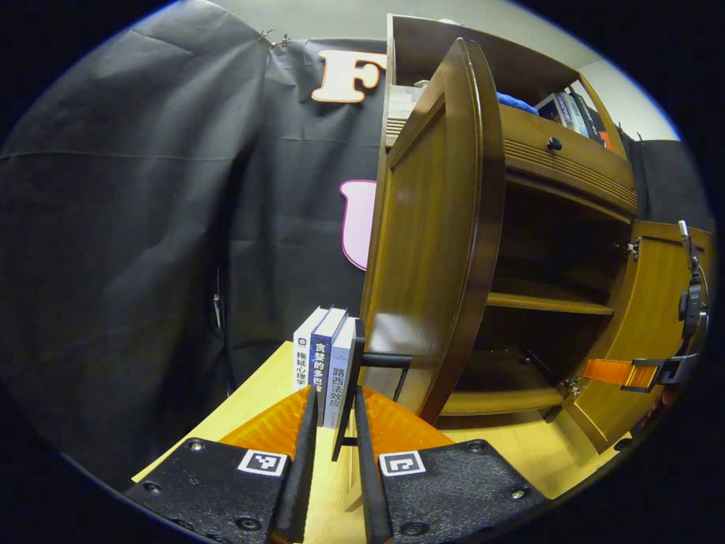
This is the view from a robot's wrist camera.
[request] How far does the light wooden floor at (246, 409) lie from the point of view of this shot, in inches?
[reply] 17.1 inches.
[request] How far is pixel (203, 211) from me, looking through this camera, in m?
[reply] 0.459 metres.
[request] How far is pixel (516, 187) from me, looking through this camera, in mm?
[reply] 354 millimetres.
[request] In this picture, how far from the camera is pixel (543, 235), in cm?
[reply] 59.9 centimetres.
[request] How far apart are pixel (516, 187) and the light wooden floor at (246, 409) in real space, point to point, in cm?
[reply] 72.9 centimetres.
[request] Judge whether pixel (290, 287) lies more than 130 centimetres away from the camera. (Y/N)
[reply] N.
